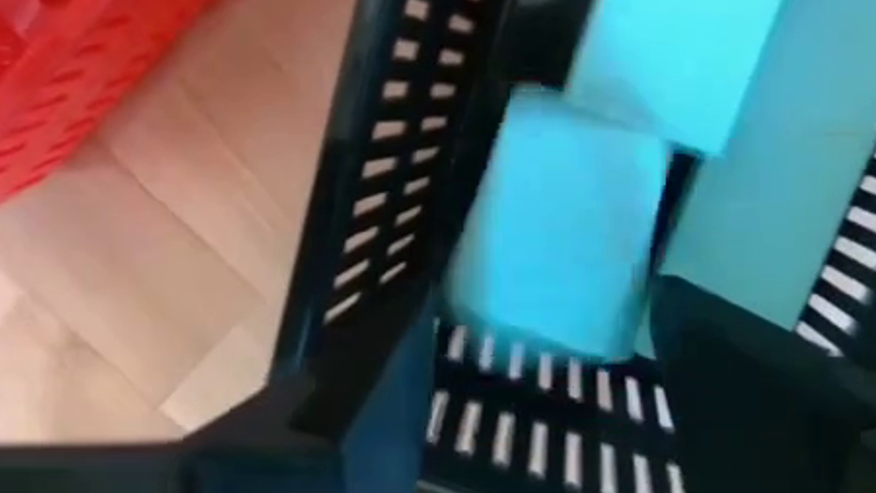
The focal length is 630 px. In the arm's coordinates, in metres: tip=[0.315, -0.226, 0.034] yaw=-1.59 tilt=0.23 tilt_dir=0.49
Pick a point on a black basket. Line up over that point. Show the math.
Black basket: pixel (421, 112)
Spot straight below the gripper: (537, 310)
Gap right in the picture ≈ -0.024 m
Gap up in the picture ≈ 0.034 m
Picture right, in the arm's axes = (cos(yaw), sin(yaw)) = (cos(-1.59), sin(-1.59)) = (-0.019, -1.000)
Picture up, in the arm's axes = (-sin(yaw), cos(yaw)) = (1.000, -0.019)
Move = gap right × picture right + gap up × picture up = -0.024 × (-0.019, -1.000) + 0.034 × (1.000, -0.019) = (0.034, 0.023) m
Goal = tip + move = (0.315, -0.226) + (0.034, 0.023) = (0.349, -0.203) m
Distance to move = √(0.034² + 0.023²) = 0.041 m
Lined up before moving (within 0.02 m)? 0.041 ≥ 0.02, so no
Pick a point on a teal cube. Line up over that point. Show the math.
Teal cube: pixel (559, 238)
Spot straight below the gripper: (537, 310)
Gap right in the picture ≈ 0.004 m
Gap up in the picture ≈ 0.013 m
Picture right, in the arm's axes = (cos(yaw), sin(yaw)) = (cos(-1.59), sin(-1.59)) = (-0.019, -1.000)
Picture up, in the arm's axes = (-sin(yaw), cos(yaw)) = (1.000, -0.019)
Move = gap right × picture right + gap up × picture up = 0.004 × (-0.019, -1.000) + 0.013 × (1.000, -0.019) = (0.013, -0.004) m
Goal = tip + move = (0.315, -0.226) + (0.013, -0.004) = (0.328, -0.230) m
Distance to move = √(0.013² + (-0.004)²) = 0.014 m
Lined up before moving (within 0.02 m)? 0.014 < 0.02, so yes
